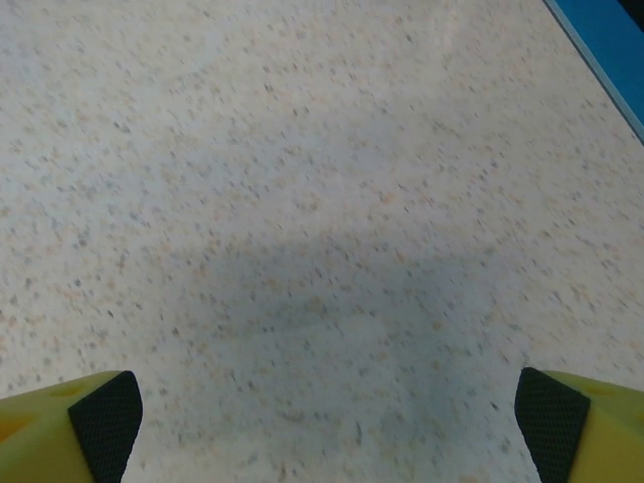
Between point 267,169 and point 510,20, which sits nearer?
point 267,169

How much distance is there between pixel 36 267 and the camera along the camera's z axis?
0.587 ft

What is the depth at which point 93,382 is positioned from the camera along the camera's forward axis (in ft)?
0.27

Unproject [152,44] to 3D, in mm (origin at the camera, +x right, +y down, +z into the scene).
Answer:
(-108, -127, 246)

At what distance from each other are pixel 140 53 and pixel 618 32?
335 mm

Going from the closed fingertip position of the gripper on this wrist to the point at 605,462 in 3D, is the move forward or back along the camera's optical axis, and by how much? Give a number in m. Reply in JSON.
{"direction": "back", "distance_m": 0.027}

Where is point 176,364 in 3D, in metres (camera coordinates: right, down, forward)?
(-0.061, 0.050, 0.164)

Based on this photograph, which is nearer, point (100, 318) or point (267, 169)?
point (100, 318)

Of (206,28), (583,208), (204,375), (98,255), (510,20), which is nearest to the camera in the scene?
(204,375)

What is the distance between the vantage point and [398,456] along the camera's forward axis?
0.15 meters

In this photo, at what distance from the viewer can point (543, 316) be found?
18.2 cm

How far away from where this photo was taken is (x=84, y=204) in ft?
0.64

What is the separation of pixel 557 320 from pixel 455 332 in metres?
0.05

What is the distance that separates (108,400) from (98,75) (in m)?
0.22

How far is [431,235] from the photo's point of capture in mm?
197

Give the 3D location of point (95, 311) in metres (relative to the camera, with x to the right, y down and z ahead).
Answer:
(-0.100, 0.029, 0.172)

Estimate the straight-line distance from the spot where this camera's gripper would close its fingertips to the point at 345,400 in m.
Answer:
0.07

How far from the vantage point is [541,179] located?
216mm

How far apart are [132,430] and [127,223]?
0.12 meters

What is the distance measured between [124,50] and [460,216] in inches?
8.87

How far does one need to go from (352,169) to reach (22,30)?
22.8 centimetres

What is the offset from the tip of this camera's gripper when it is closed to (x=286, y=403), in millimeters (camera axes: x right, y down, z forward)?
(-16, 29, 67)

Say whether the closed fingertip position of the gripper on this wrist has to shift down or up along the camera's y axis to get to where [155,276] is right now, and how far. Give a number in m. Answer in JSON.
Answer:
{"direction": "up", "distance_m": 0.021}

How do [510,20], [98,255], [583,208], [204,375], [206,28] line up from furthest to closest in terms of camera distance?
[510,20], [206,28], [583,208], [98,255], [204,375]

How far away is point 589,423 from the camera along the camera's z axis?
69mm

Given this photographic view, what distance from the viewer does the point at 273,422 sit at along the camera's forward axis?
156mm

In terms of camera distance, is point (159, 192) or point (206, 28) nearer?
point (159, 192)
